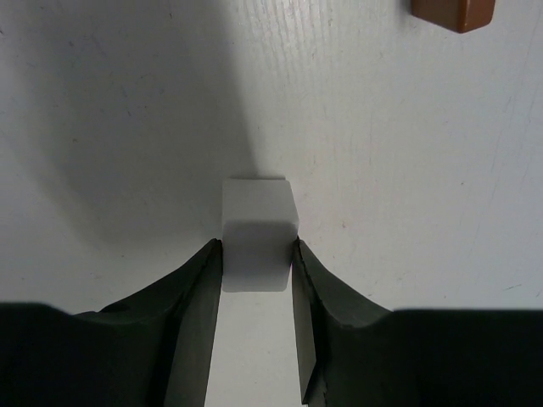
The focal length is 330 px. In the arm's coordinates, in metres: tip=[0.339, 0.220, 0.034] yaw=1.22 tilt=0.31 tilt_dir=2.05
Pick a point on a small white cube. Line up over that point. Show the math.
Small white cube: at (258, 231)
Spot straight below the gripper: (257, 245)
Offset right in the image ~ -0.001 m
Offset up in the image ~ 0.019 m
Image right, in the arm's axes = (cos(yaw), sin(yaw)) = (cos(1.22), sin(1.22)) = (0.344, 0.939)
Image up, in the arm's axes = (-sin(yaw), cos(yaw)) = (-0.939, 0.344)
Move = offset right * image right + offset up * image up = -0.001 * (0.344, 0.939) + 0.019 * (-0.939, 0.344) = (-0.018, 0.006) m
Goal = tip + move = (0.339, 0.220) + (-0.018, 0.006) = (0.321, 0.226) m
Length of the move = sqrt((-0.018)**2 + 0.006**2) = 0.019 m
Lined up before the move (within 0.02 m)? 0.019 < 0.02, so yes
